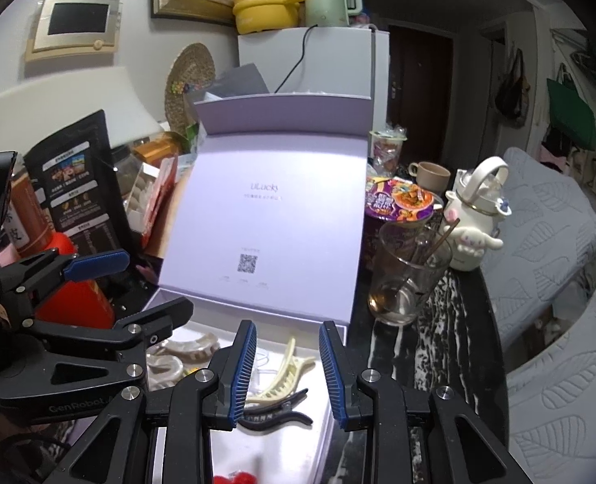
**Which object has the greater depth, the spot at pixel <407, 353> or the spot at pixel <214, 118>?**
the spot at pixel <214, 118>

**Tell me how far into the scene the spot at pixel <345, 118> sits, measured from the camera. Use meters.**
~0.270 meters

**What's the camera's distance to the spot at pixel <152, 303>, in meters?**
~0.251 meters

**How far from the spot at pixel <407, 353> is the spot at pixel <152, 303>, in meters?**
~0.307 meters

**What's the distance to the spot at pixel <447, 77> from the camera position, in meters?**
~2.394 meters

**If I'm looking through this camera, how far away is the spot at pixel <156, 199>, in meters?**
~0.301 meters

